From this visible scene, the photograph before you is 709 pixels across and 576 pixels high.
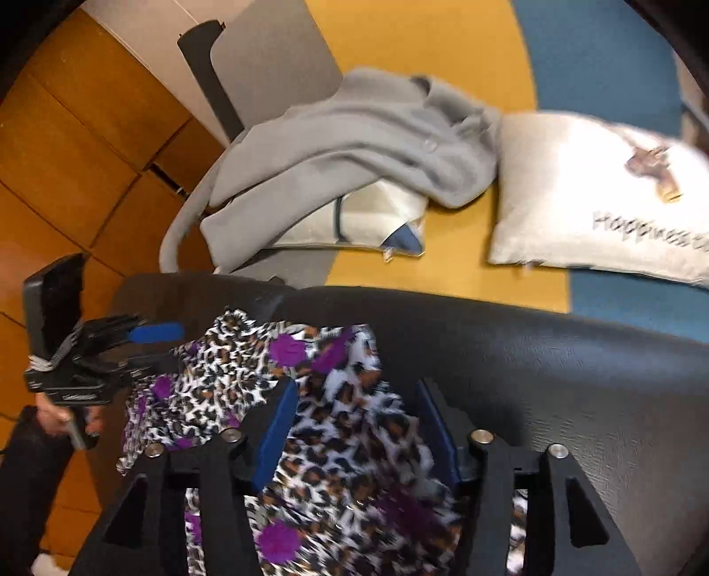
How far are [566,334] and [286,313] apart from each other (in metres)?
0.204

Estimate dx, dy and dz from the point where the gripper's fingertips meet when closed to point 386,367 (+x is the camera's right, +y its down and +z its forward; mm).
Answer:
(19, -2, 35)

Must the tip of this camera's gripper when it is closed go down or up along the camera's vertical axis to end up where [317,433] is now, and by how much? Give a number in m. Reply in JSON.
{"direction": "down", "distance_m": 0.036}

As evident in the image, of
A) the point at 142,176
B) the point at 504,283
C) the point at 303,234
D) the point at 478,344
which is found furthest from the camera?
the point at 142,176

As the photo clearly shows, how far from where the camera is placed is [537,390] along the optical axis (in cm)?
11.8

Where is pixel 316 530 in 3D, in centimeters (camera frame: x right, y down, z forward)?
(-2.2, 13.0, 12.4)

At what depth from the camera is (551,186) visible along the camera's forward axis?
246 millimetres

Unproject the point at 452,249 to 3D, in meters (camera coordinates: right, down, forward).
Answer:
(0.150, -0.094, 0.388)

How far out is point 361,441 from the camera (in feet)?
0.454

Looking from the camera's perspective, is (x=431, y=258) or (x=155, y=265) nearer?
(x=431, y=258)

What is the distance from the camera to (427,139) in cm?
35.1

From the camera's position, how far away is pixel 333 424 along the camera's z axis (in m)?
0.148

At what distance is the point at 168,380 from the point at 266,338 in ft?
0.463

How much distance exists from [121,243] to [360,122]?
0.973m

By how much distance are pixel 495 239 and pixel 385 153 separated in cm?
20.0

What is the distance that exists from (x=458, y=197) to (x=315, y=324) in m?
0.313

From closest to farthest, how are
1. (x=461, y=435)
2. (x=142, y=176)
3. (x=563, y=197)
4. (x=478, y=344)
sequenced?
(x=461, y=435) < (x=478, y=344) < (x=563, y=197) < (x=142, y=176)

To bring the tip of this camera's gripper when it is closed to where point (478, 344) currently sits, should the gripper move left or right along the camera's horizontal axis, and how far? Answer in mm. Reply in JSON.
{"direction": "right", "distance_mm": 70}

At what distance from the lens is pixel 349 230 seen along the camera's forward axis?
40.9 centimetres

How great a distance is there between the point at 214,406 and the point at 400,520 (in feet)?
0.521

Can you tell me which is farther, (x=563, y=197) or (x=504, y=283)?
(x=504, y=283)

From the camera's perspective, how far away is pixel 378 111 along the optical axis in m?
0.356

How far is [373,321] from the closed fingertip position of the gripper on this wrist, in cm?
6.2

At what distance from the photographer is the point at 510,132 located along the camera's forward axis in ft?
1.026

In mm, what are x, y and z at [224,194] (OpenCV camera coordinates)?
(-298, -271, 547)

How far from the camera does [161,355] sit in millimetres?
179
